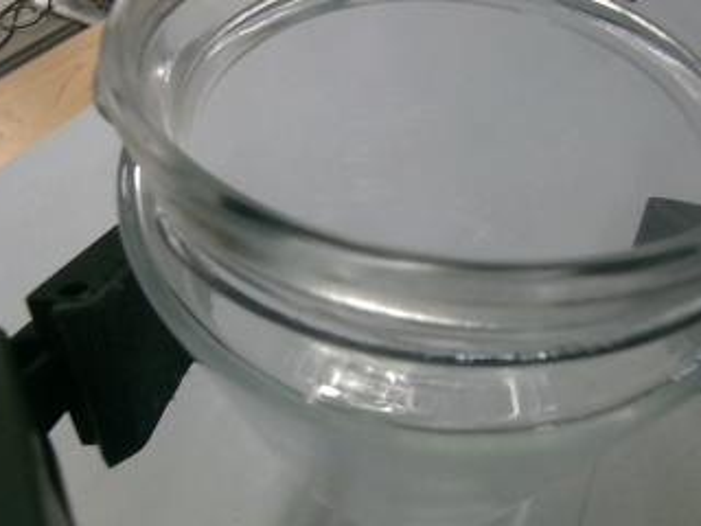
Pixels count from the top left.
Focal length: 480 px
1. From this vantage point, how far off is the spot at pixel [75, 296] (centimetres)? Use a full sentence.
The z-distance from the camera to the spot at pixel [75, 296] is 7.1 centimetres.
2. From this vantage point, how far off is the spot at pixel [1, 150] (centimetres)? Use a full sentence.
The z-distance from the camera to the spot at pixel [1, 150] is 27.6 centimetres.
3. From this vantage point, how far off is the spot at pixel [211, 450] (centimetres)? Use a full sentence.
The z-distance from the camera to the spot at pixel [211, 450] is 16.7 centimetres.
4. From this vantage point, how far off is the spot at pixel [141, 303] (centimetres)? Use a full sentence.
The z-distance from the camera to the spot at pixel [141, 303] is 7.7 centimetres.
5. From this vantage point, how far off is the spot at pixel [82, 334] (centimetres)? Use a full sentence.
The z-distance from the camera to the spot at pixel [82, 334] is 7.0 centimetres.
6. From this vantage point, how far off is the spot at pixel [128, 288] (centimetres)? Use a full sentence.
The z-distance from the camera to the spot at pixel [128, 288] is 7.5 centimetres.
